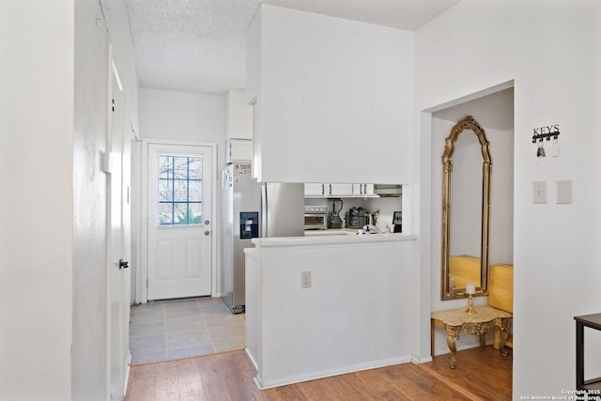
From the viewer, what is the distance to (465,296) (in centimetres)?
329

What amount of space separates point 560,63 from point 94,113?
89.2 inches

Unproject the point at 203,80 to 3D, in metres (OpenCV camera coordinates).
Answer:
(-1.18, -1.45, 4.57)

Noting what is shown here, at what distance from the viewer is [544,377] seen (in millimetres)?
2086

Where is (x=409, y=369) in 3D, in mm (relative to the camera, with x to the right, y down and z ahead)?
(851, 1315, 2938)

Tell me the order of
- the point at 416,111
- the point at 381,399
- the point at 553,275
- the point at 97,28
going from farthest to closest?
the point at 416,111, the point at 381,399, the point at 553,275, the point at 97,28

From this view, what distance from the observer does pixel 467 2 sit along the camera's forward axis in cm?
264

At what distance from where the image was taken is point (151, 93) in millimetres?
4941

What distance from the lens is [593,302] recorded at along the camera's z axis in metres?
1.86

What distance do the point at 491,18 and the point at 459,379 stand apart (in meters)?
2.51

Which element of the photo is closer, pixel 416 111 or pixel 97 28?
pixel 97 28

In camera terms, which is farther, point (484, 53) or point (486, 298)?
point (486, 298)

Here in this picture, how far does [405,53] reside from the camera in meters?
3.18

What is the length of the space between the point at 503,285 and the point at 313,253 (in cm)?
171

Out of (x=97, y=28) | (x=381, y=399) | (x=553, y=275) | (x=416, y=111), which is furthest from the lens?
(x=416, y=111)

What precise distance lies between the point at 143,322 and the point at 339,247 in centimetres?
251

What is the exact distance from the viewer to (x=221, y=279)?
5188 mm

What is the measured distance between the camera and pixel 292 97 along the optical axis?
9.34 ft

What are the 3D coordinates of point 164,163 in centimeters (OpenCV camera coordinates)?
(-181, -49, 503)

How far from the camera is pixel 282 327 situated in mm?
2715

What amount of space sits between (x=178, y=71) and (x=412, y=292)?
3395 mm

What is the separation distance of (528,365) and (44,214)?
8.16 feet
